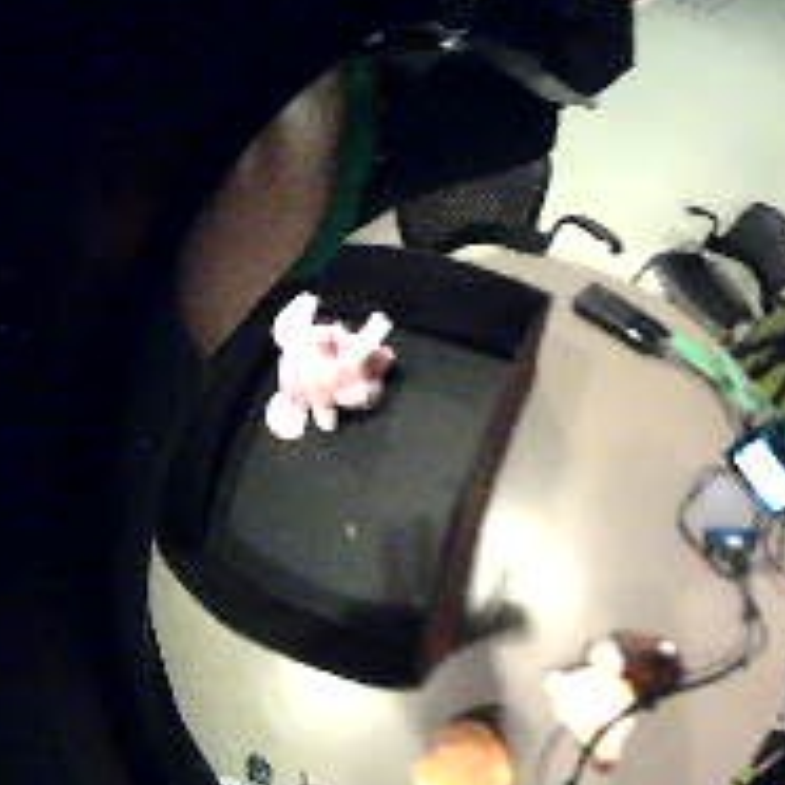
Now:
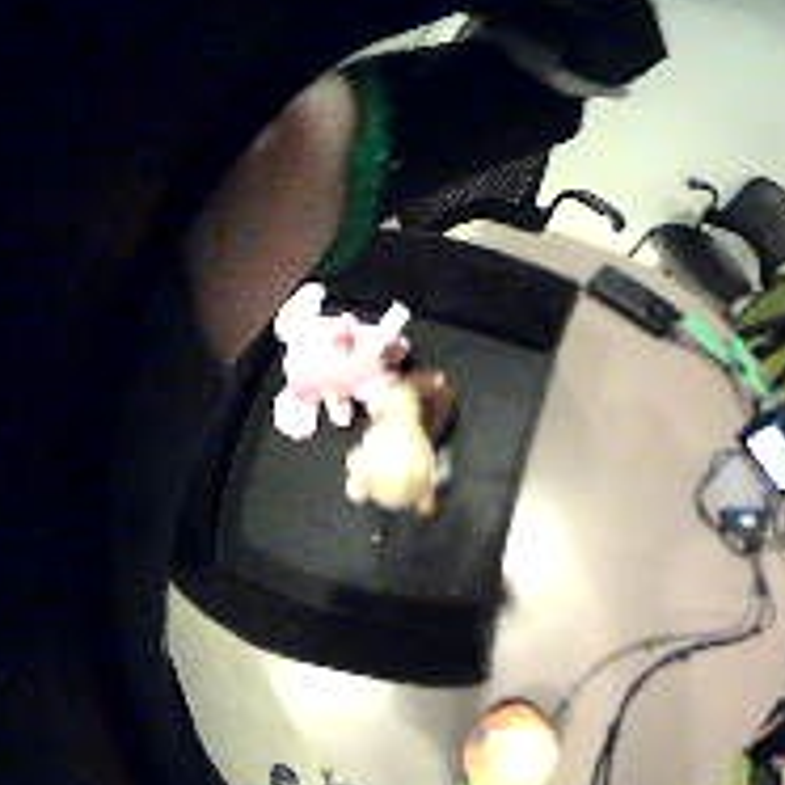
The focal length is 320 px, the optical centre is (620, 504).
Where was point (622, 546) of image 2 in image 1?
[598, 564]
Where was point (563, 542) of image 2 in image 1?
[535, 557]
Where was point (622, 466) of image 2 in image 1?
[601, 482]
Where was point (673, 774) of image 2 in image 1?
out of view
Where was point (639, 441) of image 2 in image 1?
[621, 457]
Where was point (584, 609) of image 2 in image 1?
[554, 628]
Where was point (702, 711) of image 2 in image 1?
[684, 741]
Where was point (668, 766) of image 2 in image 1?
out of view
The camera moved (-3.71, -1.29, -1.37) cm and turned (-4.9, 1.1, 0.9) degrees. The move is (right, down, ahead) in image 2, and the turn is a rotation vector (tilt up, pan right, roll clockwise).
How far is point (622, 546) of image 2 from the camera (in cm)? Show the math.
In image 1: (598, 564)
Lens distortion: small
Corrected for the turn = (598, 564) rotated by (4.9, -1.1, -0.9) degrees = (593, 536)
Disparity in x = 593 - 622 = -29 px
Pixels from centre = 593 - 620 = -27 px
Depth = (focal length * move right - pixels from centre * move ahead) / disparity = (320 * (-3.71) - (-27) * (-1.37)) / (-29) = (-1187.2 - 36.99) / (-29) = -1224.19 / (-29) = 42.2 cm
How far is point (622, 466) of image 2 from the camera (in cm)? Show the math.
In image 1: (601, 482)
Lens distortion: small
Corrected for the turn = (601, 482) rotated by (4.9, -1.1, -0.9) degrees = (594, 455)
Disparity in x = 594 - 622 = -28 px
Pixels from centre = 594 - 620 = -26 px
Depth = (focal length * move right - pixels from centre * move ahead) / disparity = (320 * (-3.71) - (-26) * (-1.37)) / (-28) = (-1187.2 - 35.62) / (-28) = -1222.82 / (-28) = 43.7 cm
